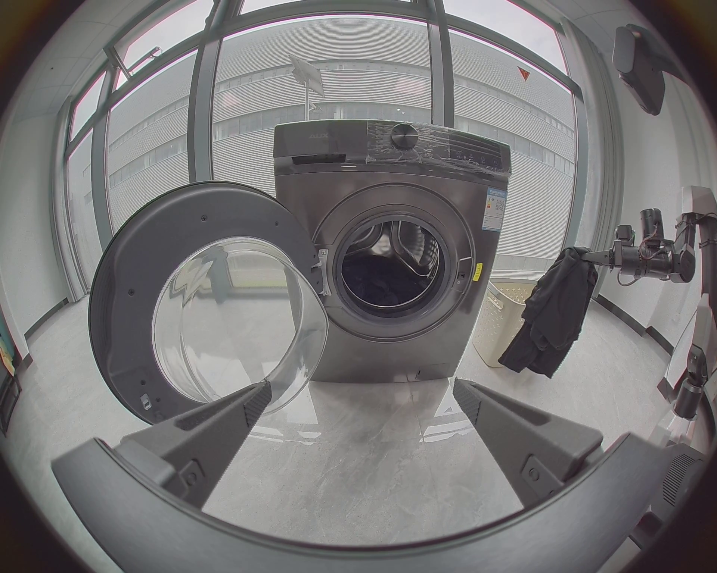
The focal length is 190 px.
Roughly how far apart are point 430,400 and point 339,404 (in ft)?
1.097

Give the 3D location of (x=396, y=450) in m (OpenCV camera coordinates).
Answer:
(0.116, 0.501, 0.471)

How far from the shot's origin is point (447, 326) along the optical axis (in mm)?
576

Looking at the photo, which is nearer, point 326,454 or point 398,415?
point 326,454

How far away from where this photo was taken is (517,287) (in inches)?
31.68

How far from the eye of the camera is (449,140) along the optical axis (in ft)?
1.149

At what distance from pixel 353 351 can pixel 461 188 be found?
562 millimetres

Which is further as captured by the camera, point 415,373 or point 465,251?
point 415,373

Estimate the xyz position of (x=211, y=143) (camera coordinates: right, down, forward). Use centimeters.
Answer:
(-93.6, -91.6, 87.7)

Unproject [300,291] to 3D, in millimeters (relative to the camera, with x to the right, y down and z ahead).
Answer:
(-103, 10, 343)

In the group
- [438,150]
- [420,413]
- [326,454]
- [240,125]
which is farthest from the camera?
[240,125]

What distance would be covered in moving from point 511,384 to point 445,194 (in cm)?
81.7

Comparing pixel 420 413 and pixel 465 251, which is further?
pixel 420 413

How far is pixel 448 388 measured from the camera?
671 mm

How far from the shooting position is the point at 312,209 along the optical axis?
42.8 centimetres

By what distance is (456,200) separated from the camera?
0.412 m

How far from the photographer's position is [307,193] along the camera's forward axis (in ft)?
1.343

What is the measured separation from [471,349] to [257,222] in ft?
3.330

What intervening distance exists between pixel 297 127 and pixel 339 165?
0.426 ft

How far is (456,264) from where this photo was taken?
1.618ft

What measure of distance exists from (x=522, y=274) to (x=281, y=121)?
85.31 inches

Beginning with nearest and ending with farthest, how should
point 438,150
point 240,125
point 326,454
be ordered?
point 438,150 < point 326,454 < point 240,125

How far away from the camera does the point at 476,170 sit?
37.3cm
